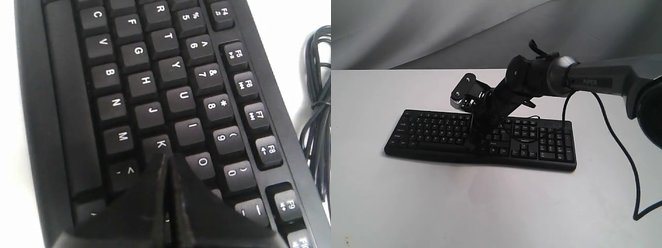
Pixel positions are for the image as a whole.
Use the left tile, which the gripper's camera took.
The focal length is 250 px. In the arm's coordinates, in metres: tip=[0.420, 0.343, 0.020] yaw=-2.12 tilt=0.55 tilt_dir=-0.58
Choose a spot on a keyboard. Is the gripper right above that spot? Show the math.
Keyboard: at (149, 77)
Going straight down, the gripper lands at: (166, 182)
Gap right in the picture ≈ -0.011 m
Gap up in the picture ≈ 0.058 m
Picture right, in the arm's axes = (cos(yaw), sin(yaw)) = (cos(-2.12), sin(-2.12)) = (-0.522, -0.853)
Picture up, in the arm's axes = (-sin(yaw), cos(yaw)) = (0.853, -0.522)
Move = gap right × picture right + gap up × picture up = -0.011 × (-0.522, -0.853) + 0.058 × (0.853, -0.522) = (0.055, -0.021) m
Target = tip + move = (0.420, 0.343) + (0.055, -0.021) = (0.475, 0.322) m
Distance to move = √(0.055² + (-0.021)²) = 0.059 m
Lined up (within 0.02 m)? 0.059 ≥ 0.02, so no
